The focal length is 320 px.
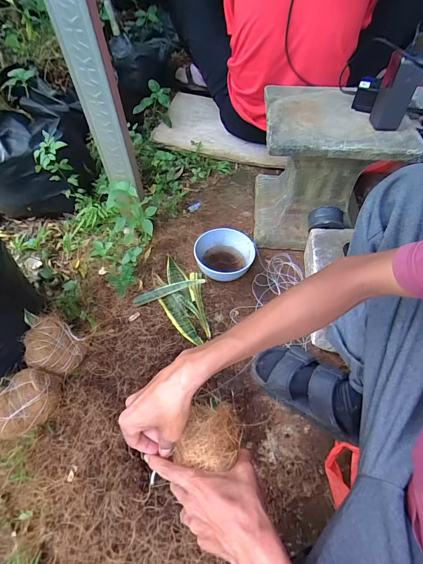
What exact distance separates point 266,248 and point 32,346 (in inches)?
23.42

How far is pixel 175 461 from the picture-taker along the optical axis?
1.185 feet

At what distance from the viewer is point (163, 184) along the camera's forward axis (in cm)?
101.0

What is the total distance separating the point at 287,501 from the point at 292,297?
408mm

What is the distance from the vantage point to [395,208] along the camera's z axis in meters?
0.404

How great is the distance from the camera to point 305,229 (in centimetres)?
85.5

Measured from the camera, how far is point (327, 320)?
361 mm

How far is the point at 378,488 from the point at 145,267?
0.647 metres

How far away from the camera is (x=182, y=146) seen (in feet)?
3.719

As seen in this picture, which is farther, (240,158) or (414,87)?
(240,158)

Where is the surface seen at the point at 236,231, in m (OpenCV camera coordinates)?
(0.064, -0.131, 0.815)

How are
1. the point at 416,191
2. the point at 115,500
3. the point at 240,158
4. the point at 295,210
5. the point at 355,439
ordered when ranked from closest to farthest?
the point at 416,191 → the point at 115,500 → the point at 355,439 → the point at 295,210 → the point at 240,158

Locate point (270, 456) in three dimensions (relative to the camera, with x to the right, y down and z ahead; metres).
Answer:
(0.109, 0.321, 0.581)

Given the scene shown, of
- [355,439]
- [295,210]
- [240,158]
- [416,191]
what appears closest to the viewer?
[416,191]

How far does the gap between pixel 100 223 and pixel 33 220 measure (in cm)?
23.2

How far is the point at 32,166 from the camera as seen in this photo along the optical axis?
32.09 inches

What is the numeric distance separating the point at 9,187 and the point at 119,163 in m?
0.337

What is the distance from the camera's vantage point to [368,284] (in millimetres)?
343

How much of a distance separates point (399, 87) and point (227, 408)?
2.296ft

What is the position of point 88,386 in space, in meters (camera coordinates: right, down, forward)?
(-0.249, 0.210, 0.640)

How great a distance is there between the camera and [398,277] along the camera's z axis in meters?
0.311

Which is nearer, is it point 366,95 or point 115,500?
point 115,500

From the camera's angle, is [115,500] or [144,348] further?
[144,348]
